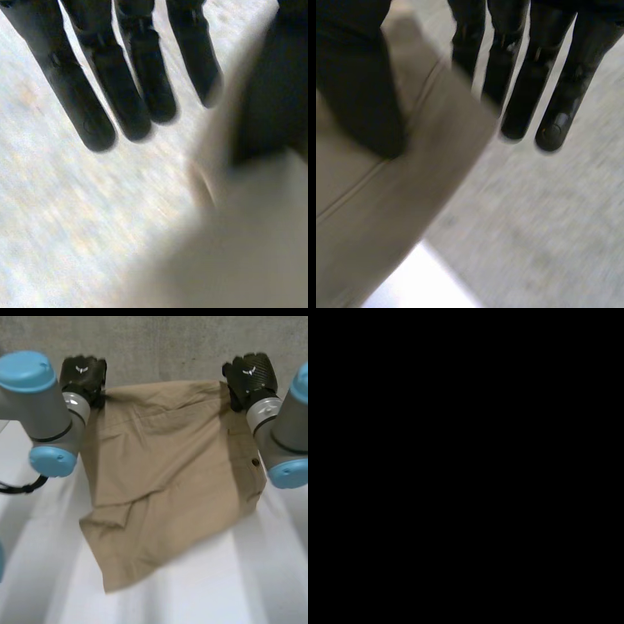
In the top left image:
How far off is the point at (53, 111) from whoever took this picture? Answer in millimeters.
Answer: 494 mm
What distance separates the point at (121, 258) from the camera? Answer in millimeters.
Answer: 511 mm
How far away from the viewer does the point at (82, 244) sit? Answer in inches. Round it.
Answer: 20 in
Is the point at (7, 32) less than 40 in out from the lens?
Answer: yep
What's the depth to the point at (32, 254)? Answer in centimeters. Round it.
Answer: 50 cm
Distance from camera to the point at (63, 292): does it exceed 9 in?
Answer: yep
